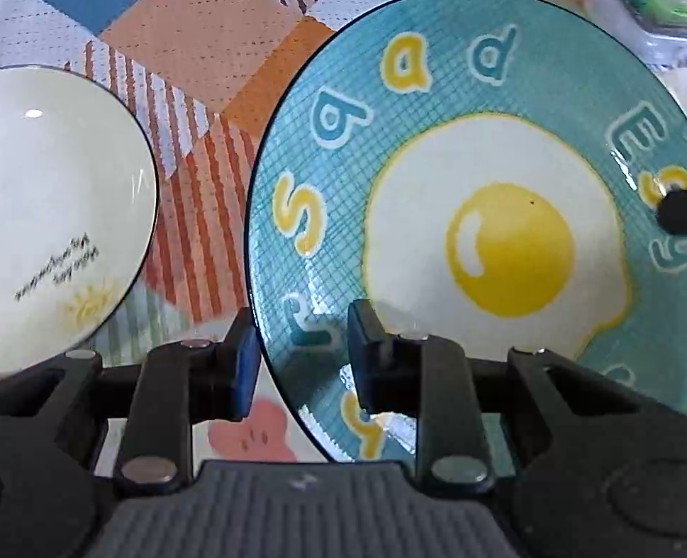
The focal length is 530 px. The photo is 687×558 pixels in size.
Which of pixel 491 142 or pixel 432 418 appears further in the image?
pixel 491 142

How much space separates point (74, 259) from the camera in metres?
0.281

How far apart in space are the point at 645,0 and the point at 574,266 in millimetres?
384

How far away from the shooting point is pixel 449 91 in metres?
0.177

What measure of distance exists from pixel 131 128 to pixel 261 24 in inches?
6.04

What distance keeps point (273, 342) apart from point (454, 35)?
0.396ft

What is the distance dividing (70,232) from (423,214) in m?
0.217

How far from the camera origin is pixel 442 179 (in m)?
0.183

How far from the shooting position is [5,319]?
260 millimetres

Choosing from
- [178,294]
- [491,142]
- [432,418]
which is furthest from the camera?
[178,294]

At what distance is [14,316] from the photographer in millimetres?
262

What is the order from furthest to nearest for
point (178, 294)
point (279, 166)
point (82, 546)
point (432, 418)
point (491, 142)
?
point (178, 294) > point (491, 142) > point (279, 166) > point (432, 418) > point (82, 546)

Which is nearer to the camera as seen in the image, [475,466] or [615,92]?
[475,466]

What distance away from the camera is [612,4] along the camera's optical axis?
1.424 feet

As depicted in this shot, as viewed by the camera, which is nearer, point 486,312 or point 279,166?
point 279,166

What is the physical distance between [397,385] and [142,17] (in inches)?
14.61

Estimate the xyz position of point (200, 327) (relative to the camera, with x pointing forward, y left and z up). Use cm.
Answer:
(29.5, 8.0, -2.9)

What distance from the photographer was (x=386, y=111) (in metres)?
0.173

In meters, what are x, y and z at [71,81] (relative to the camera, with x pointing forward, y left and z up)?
(0.289, 0.173, 0.122)

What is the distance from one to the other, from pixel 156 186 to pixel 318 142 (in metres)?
0.148

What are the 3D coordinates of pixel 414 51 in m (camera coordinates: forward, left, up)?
(0.170, -0.026, 0.077)

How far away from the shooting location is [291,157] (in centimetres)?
16.3

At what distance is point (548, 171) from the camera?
0.615 ft
